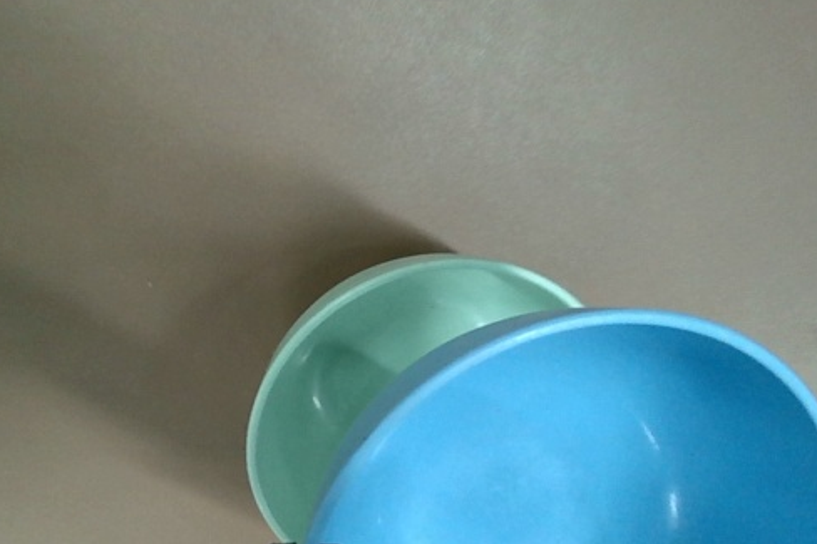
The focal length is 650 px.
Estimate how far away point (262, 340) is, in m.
0.26
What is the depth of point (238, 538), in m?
0.29
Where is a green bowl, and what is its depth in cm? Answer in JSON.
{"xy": [400, 308], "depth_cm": 25.0}
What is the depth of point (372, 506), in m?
0.18
